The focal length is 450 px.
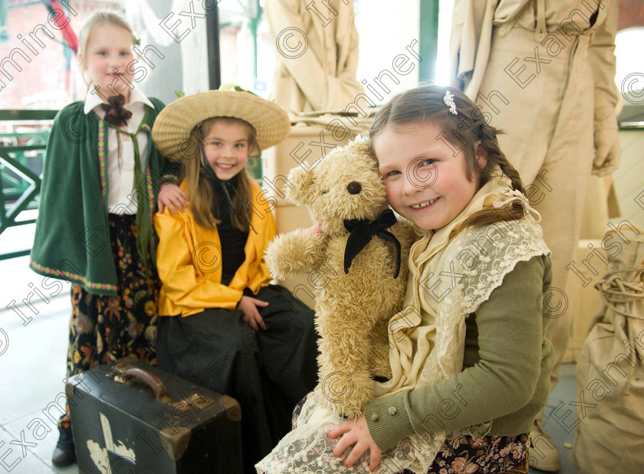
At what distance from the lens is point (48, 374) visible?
77.7 inches

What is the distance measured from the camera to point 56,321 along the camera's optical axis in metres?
2.52

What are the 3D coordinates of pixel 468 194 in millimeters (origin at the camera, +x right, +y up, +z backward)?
(242, 70, -738)

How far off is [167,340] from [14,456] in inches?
27.2

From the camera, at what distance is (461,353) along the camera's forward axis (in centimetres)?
69

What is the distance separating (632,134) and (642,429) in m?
2.06

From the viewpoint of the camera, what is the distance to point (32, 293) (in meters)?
2.72

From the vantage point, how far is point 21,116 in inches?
87.1

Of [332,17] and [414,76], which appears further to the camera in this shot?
[414,76]

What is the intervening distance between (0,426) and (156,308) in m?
0.77

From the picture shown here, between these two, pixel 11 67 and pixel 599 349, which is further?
pixel 11 67

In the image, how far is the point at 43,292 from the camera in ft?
9.45

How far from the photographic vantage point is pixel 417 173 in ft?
2.37

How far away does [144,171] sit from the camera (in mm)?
1394

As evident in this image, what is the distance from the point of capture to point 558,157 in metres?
1.41

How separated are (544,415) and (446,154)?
1.38 m

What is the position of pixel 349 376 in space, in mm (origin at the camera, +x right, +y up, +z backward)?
(47, -232, -744)

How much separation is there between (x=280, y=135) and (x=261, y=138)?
0.22ft

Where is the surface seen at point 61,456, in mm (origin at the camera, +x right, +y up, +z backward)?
(-816, -690, -1402)

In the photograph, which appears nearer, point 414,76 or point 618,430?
point 618,430

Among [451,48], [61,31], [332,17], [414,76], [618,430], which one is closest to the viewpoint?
[618,430]

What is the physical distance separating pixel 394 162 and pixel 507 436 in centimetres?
50

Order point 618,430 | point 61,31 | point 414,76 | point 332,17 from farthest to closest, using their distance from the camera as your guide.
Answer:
1. point 414,76
2. point 61,31
3. point 332,17
4. point 618,430
